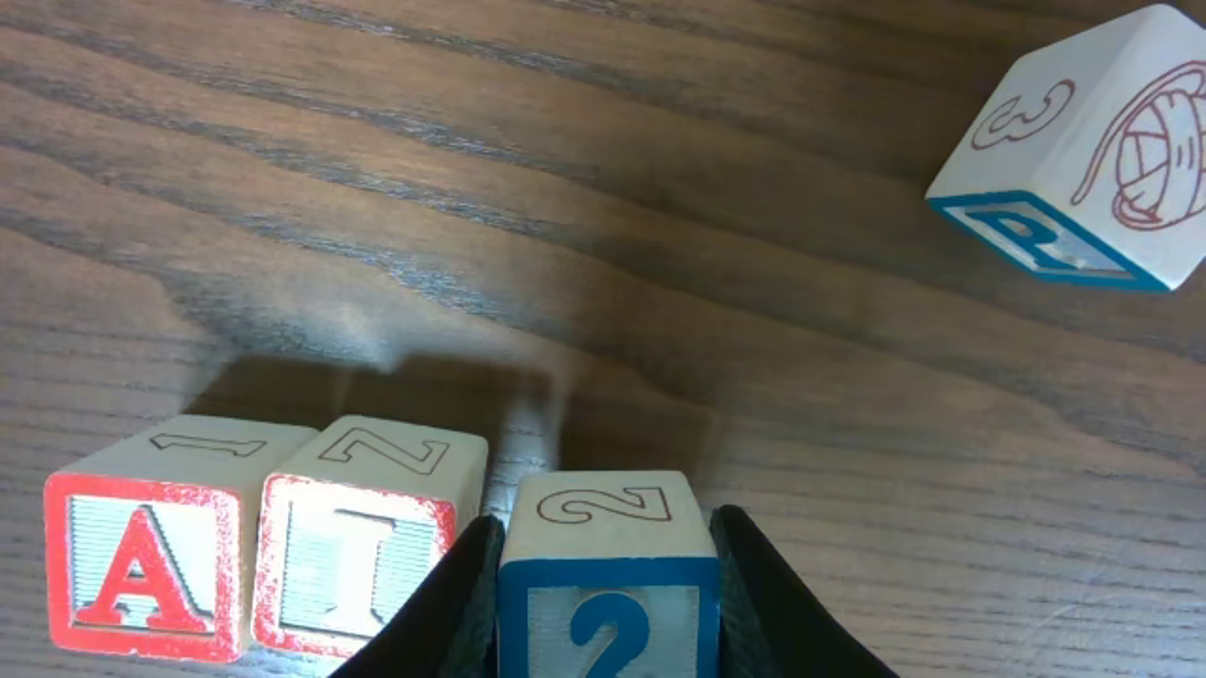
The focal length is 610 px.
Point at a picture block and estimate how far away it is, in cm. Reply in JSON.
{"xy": [1069, 177], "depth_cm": 8.8}
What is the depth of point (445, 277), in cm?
11.7
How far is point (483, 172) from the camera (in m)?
0.11
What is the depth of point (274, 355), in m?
0.12
